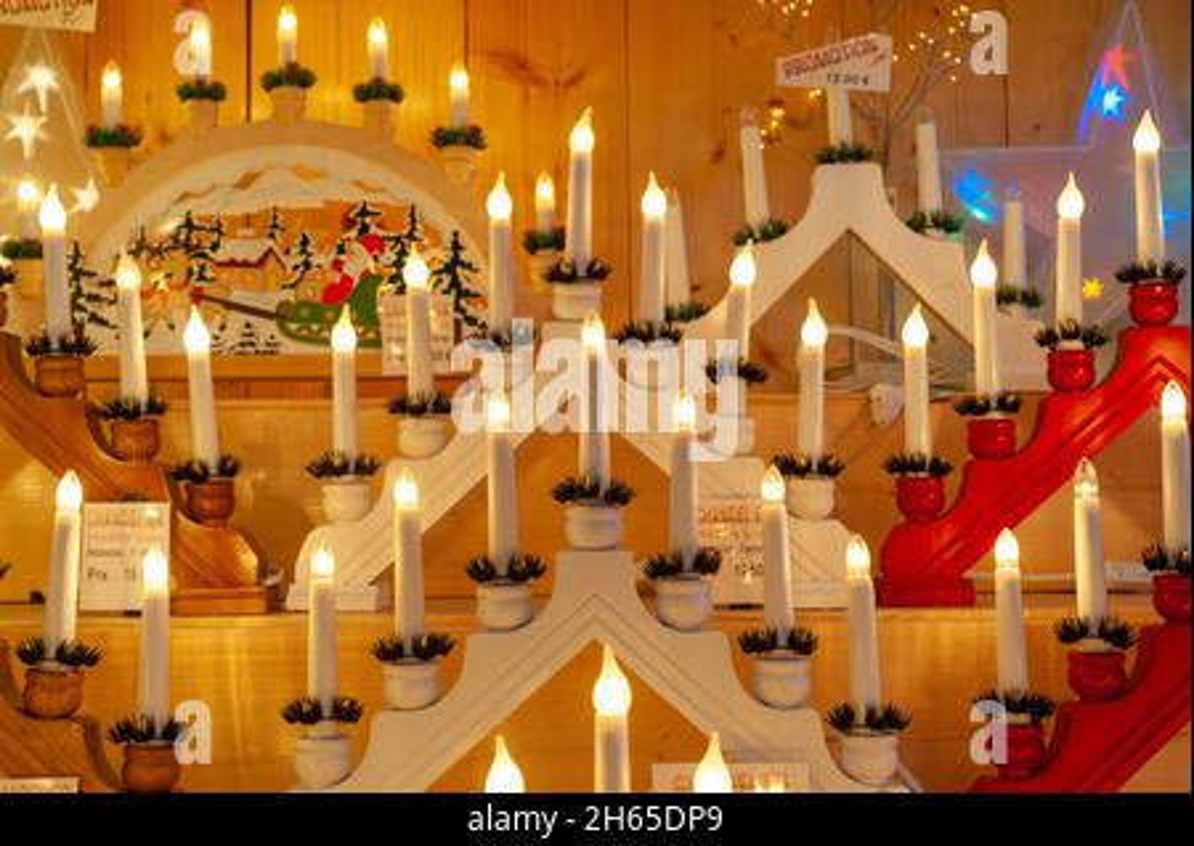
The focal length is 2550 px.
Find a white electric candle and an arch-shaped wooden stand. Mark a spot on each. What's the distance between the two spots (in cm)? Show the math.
White electric candle: pixel (65, 566), depth ~ 153.0 cm
Arch-shaped wooden stand: pixel (553, 648), depth ~ 153.7 cm
Gap in the image plane ~ 29.7 cm
Depth gap = 153.7 - 153.0 = 0.7 cm
Straight-line distance = sqrt(gap in the image plane**2 + depth gap**2) = sqrt(29.7**2 + 0.7**2) = 29.7 cm
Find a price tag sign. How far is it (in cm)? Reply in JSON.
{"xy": [842, 64], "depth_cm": 193.9}
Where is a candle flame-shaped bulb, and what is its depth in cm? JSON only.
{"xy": [611, 688], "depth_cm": 138.1}
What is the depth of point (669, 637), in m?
1.532
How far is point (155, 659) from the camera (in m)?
1.504
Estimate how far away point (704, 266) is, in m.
2.410
